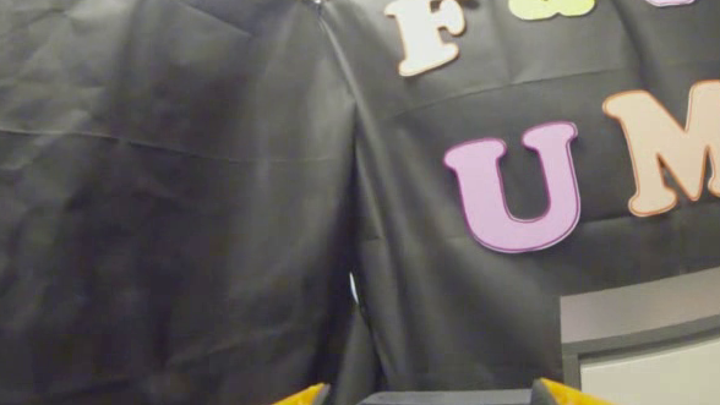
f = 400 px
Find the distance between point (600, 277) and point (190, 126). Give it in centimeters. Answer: 82.5 cm
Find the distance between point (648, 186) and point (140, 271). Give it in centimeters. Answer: 89.0 cm
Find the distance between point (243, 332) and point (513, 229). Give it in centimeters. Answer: 55.4 cm
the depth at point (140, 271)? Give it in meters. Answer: 0.510 m
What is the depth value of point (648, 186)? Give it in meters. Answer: 0.629 m
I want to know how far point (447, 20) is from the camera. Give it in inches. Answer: 35.2 in
